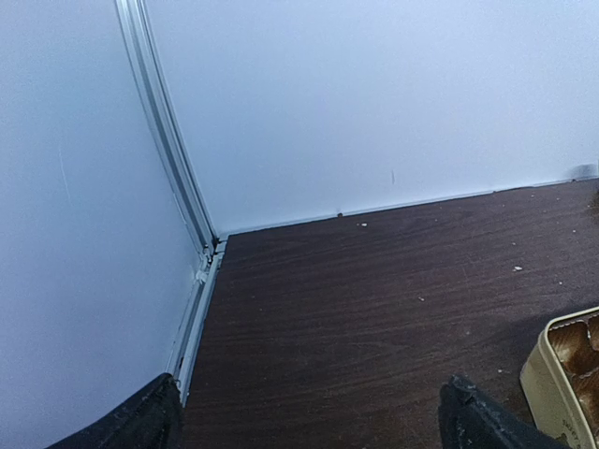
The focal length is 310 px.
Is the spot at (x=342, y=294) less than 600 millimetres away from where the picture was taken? yes
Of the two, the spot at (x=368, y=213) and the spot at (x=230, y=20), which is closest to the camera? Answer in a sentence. Measured from the camera, the closer of the spot at (x=368, y=213) and the spot at (x=230, y=20) is the spot at (x=230, y=20).
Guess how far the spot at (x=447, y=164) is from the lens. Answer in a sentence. From where the picture was taken, the spot at (x=447, y=164) is about 455 millimetres away.
